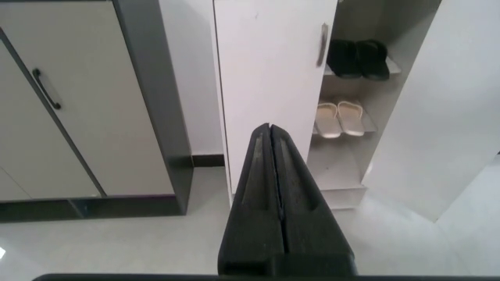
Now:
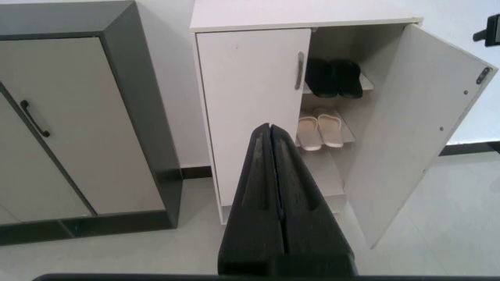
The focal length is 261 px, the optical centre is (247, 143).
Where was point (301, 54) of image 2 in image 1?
[324, 26]
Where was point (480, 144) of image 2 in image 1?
out of view
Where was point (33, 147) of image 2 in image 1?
[44, 120]
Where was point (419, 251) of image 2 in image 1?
[442, 253]
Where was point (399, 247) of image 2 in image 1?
[420, 248]
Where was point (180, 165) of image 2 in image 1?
[192, 152]
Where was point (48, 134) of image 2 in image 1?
[59, 107]
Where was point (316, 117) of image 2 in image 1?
[336, 104]
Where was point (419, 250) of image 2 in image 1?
[442, 251]
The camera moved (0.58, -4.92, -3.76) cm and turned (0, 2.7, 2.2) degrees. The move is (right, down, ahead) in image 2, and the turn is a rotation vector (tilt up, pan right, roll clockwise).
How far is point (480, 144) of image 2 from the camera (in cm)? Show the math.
In image 1: out of view, so can't triangulate
Depth by eye ≈ 131.8 cm
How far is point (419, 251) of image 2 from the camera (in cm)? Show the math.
In image 1: (442, 253)
Lens distortion: small
With the camera's turn undone = (442, 253) rotated by (0, -2.7, -2.2) degrees = (427, 242)
Parallax in y = 242 - 251 = -9 px, too small to triangulate
Depth by eye ≈ 97.8 cm
